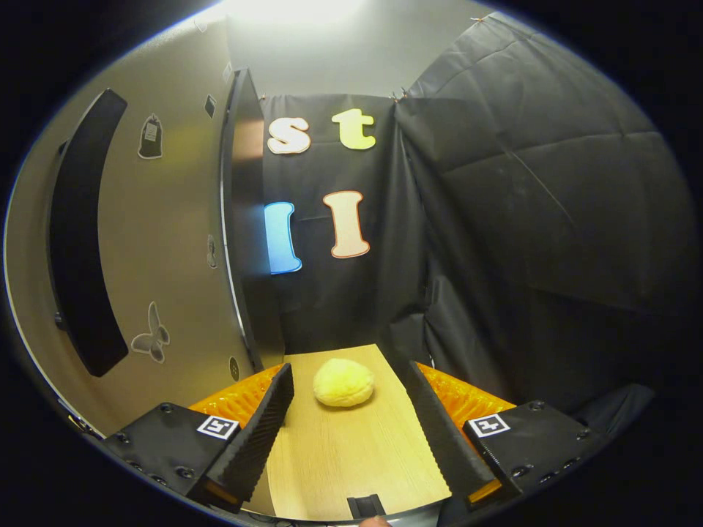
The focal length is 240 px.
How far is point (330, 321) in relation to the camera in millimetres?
946

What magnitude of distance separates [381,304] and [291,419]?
0.676 metres

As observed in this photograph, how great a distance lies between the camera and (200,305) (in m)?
0.248

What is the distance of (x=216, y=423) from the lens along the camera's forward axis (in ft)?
0.190

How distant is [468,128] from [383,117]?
63.8cm

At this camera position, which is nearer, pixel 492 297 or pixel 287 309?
pixel 492 297

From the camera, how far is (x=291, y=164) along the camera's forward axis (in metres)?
0.896

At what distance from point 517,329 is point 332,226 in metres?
0.791

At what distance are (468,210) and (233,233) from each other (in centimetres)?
65.4

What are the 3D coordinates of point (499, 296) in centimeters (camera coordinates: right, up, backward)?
(43.7, -10.9, -58.2)

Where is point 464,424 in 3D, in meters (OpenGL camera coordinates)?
(0.048, -0.075, -0.066)

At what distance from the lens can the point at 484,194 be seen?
56.4 centimetres

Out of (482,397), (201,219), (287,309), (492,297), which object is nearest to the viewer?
(482,397)

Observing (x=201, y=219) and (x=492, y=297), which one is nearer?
(x=201, y=219)

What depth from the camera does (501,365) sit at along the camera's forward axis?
0.557m

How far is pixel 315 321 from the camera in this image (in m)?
0.926

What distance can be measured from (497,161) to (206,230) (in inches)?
27.01

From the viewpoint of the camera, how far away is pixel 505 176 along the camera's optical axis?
0.469m

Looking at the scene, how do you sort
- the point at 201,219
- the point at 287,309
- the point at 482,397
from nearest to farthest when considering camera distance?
1. the point at 482,397
2. the point at 201,219
3. the point at 287,309

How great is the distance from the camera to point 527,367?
45.1 centimetres

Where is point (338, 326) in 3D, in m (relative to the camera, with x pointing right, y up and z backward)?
(-0.054, -0.303, -0.958)

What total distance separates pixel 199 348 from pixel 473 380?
831mm

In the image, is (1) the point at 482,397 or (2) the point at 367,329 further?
(2) the point at 367,329
